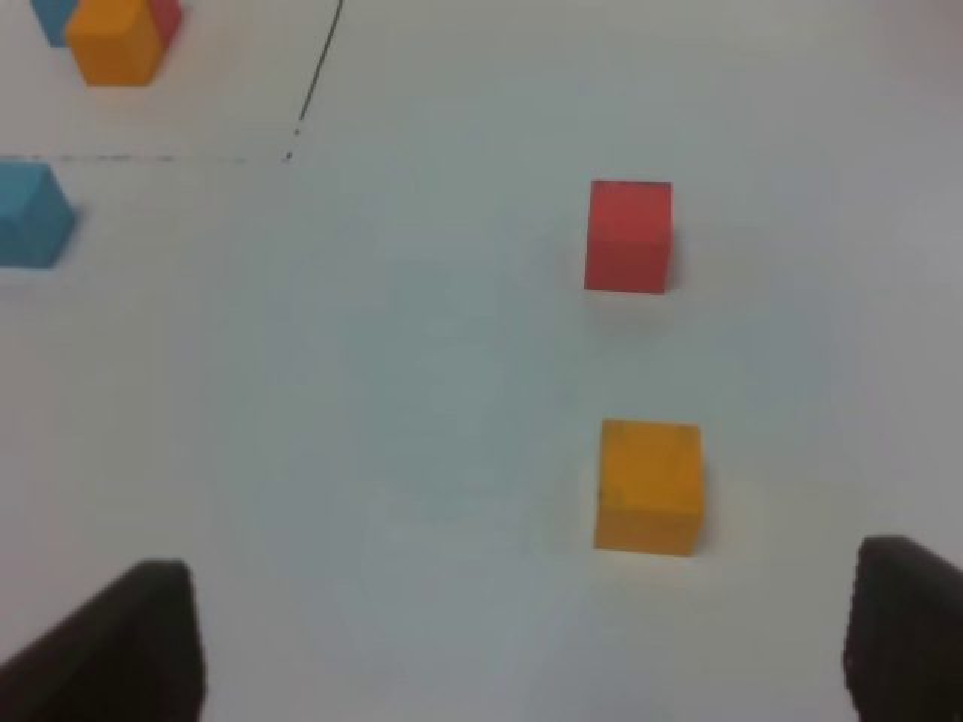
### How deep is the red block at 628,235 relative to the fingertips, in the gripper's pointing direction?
327 millimetres

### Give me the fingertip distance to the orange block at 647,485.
245 millimetres

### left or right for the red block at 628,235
Right

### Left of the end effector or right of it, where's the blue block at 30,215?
Left

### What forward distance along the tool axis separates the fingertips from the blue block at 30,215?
372 millimetres

